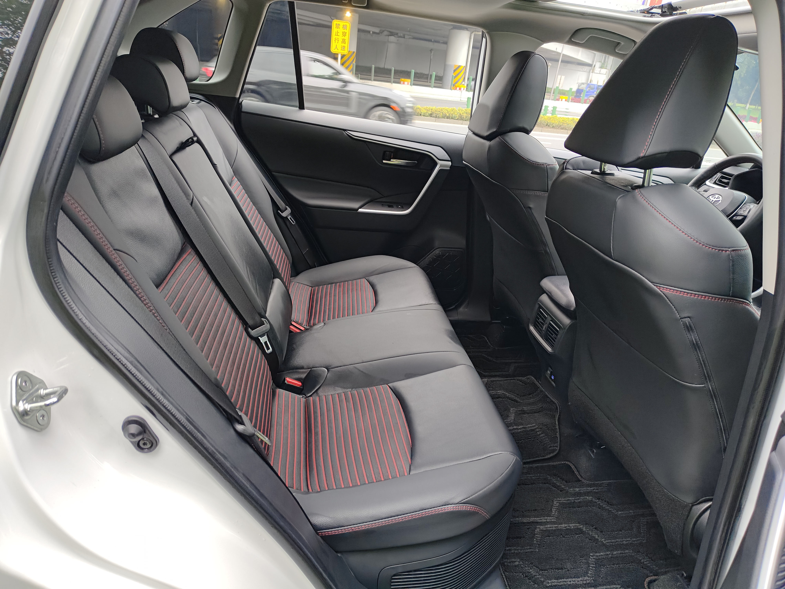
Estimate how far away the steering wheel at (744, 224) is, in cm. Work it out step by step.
Edges: (692, 179), (760, 286)
Actual size ≈ 43.2 cm
Size in pixels = √((760 − 692)² + (286 − 179)²) = 127 px
Focal length ≈ 540 px
Distance from the camera = focal length × actual size ÷ size in pixels = 540 × 43.2 ÷ 127 = 183.7 cm
